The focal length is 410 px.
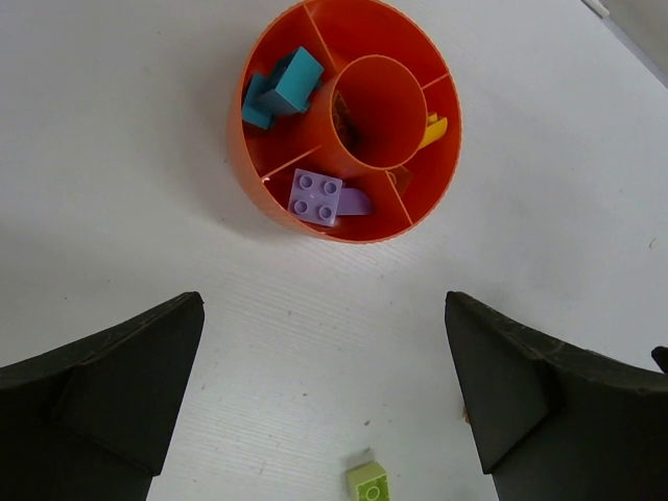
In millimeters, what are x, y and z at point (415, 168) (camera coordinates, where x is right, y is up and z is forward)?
(60, 66, 308)

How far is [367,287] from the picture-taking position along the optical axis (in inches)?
14.39

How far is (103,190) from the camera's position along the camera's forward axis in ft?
0.925

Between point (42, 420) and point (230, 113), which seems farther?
point (230, 113)

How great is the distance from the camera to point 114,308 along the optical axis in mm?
291

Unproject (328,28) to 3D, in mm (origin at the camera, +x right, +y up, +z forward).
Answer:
(-6, 148, 264)

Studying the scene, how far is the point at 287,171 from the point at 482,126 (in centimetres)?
22.5

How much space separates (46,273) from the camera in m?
0.274

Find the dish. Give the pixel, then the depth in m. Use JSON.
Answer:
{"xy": [242, 157], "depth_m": 0.240}

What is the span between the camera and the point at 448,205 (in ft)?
1.282

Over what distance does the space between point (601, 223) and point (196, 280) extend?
0.452 metres

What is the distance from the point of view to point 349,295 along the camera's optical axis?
359mm

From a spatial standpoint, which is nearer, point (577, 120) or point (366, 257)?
point (366, 257)

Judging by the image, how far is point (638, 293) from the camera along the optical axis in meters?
0.511

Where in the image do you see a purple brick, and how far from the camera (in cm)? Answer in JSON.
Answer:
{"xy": [318, 197], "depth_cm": 26.0}

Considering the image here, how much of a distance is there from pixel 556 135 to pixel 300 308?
333 mm

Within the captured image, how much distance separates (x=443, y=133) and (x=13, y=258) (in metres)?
0.301

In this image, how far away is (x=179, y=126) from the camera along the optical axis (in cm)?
29.7

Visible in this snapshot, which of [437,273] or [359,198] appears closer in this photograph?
[359,198]
